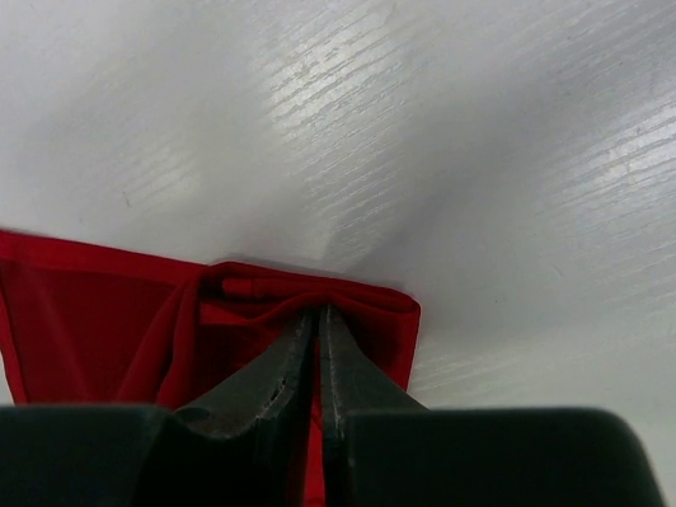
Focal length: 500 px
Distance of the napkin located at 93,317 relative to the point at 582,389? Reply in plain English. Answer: 158 mm
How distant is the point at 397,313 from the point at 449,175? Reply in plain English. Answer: Approximately 40 mm.
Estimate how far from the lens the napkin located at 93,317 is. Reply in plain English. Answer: That's 173 mm.
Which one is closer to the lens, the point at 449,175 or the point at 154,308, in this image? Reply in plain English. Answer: It's the point at 449,175.
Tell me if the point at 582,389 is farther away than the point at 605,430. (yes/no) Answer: yes
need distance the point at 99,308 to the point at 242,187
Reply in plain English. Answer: Somewhere around 73 mm.
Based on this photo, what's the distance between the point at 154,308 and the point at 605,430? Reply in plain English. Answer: It's about 152 mm.
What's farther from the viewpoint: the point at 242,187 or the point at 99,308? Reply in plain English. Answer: The point at 99,308 is deeper.
